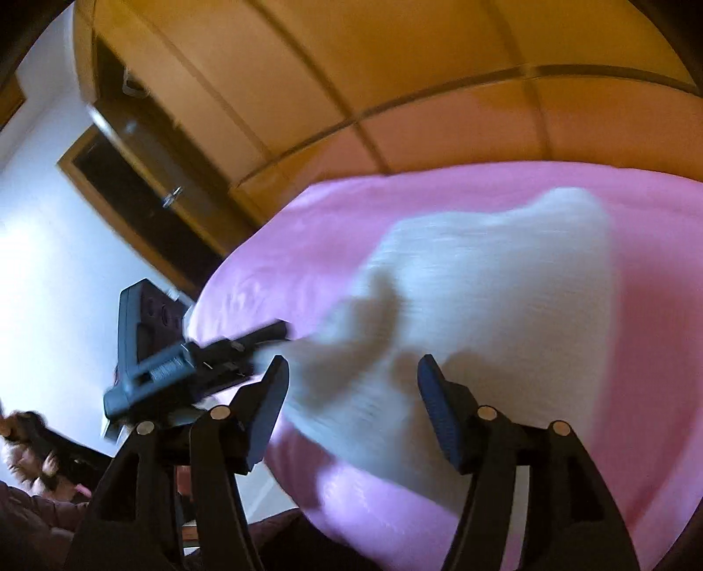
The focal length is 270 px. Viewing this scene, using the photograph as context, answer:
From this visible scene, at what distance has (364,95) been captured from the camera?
0.424 m

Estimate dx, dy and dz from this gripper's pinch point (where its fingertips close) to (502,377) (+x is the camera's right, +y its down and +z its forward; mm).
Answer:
(110, 26, 38)

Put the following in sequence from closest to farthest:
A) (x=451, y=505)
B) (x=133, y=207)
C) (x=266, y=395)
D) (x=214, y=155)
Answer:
(x=266, y=395), (x=451, y=505), (x=214, y=155), (x=133, y=207)

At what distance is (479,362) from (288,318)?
0.270m

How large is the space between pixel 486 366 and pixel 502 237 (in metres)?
0.142

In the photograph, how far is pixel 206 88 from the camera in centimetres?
53.9

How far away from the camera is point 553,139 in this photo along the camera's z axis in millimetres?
294

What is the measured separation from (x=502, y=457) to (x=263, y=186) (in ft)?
3.245

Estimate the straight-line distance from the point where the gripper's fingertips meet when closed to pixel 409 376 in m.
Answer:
0.092

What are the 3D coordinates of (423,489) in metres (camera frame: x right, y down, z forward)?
(0.050, 0.135, 0.143)

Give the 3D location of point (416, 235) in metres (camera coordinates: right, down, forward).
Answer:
(0.077, -0.068, 0.307)

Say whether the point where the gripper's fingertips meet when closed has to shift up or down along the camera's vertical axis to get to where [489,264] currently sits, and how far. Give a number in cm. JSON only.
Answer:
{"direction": "up", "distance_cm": 6.3}

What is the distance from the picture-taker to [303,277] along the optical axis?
428mm

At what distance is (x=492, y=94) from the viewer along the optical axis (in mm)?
301

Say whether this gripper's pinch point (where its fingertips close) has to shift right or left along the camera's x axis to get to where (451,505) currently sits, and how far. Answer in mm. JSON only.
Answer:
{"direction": "right", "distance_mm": 66}

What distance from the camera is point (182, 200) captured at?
51.33 inches

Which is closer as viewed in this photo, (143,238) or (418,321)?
(418,321)

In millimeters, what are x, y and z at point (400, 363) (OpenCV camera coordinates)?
(41, 59, 215)

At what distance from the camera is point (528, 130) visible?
1.030 feet

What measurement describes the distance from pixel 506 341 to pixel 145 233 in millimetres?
2027

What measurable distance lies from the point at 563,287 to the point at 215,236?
1.656 metres

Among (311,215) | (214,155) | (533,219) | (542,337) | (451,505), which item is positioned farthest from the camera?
(214,155)

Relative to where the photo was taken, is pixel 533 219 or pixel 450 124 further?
pixel 450 124

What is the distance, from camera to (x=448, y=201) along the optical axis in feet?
1.216

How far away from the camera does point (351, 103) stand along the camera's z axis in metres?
0.455

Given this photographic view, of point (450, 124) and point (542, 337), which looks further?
point (450, 124)

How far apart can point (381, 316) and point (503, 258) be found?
0.133 meters
